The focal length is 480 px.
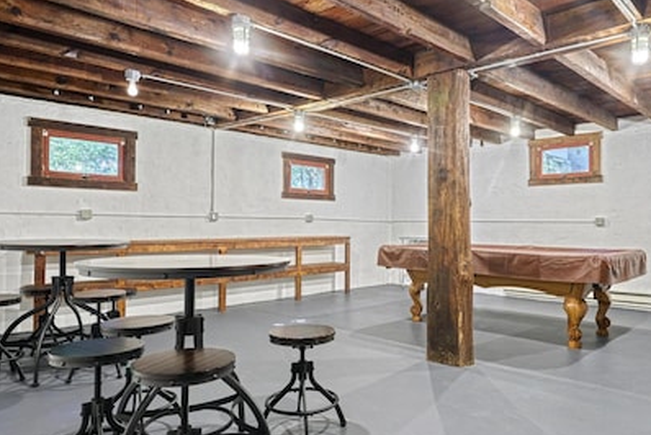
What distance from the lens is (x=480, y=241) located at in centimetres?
750

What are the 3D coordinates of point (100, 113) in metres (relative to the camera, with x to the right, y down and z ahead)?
(-2.54, -1.19, 5.86)

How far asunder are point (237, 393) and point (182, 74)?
11.1 ft

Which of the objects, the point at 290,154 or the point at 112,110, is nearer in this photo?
the point at 112,110

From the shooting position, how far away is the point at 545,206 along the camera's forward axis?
6.73 meters

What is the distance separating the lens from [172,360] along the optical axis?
6.66ft

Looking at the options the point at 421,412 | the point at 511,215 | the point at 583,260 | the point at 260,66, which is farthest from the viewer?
the point at 511,215

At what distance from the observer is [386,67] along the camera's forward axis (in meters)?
3.90

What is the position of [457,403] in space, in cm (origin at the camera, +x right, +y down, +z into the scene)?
(83, 116, 287)

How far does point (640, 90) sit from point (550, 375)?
3.46 meters

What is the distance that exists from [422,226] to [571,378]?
540 centimetres

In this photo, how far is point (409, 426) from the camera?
258 cm

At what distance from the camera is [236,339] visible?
4734mm

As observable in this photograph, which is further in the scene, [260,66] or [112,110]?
[112,110]

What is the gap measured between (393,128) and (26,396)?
16.7 ft

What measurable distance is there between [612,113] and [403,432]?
5.34 m

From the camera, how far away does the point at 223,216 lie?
690 centimetres

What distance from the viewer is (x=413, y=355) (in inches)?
154

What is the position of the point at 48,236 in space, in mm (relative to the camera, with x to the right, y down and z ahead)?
(-2919, 203, 5530)

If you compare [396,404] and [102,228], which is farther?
[102,228]

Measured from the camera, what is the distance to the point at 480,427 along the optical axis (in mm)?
2520

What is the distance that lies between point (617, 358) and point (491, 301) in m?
2.89

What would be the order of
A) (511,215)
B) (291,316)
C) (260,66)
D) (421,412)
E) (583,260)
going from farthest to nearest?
(511,215), (291,316), (260,66), (583,260), (421,412)
